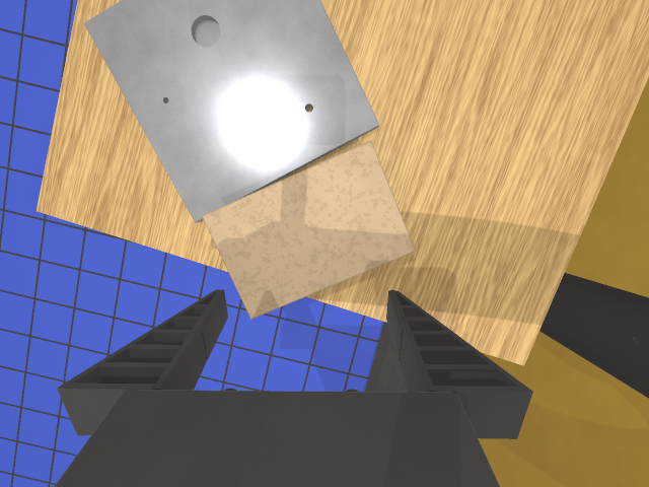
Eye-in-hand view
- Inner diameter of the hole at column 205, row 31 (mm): 22
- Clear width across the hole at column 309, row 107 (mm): 6
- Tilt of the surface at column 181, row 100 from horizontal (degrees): 0
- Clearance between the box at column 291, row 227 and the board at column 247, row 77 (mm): 6
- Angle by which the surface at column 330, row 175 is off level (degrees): 0
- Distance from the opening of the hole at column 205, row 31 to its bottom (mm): 7
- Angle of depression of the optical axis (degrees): 83
